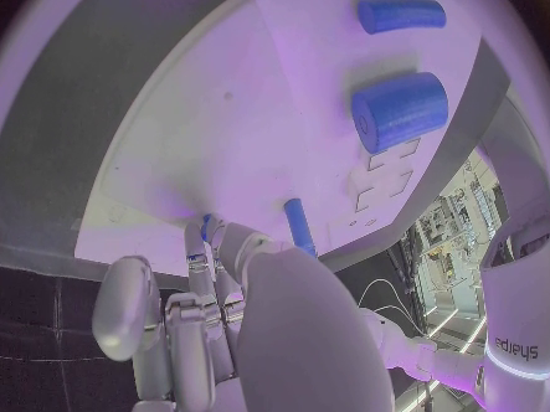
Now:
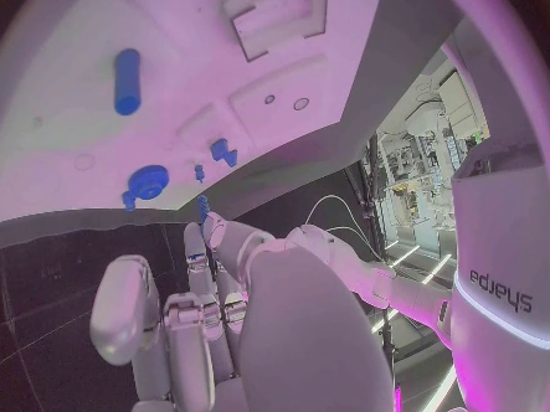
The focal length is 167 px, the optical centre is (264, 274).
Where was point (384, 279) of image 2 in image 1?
[427, 353]
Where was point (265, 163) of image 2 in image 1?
[330, 257]
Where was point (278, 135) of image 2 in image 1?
[347, 240]
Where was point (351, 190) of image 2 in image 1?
[394, 268]
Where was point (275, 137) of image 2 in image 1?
[345, 242]
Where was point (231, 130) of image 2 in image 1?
[320, 241]
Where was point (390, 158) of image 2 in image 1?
[423, 221]
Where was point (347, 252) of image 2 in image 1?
[395, 331]
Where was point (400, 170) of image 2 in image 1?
[434, 233]
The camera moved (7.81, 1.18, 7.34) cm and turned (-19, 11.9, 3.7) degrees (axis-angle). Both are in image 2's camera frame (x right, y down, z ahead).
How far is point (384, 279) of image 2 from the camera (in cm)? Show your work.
Match in image 1: (427, 353)
Lens distortion: too large to triangulate
Depth by eye ≈ 42.3 cm
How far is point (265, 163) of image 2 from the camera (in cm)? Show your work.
Match in image 1: (330, 257)
Lens distortion: too large to triangulate
Depth by eye ≈ 34.1 cm
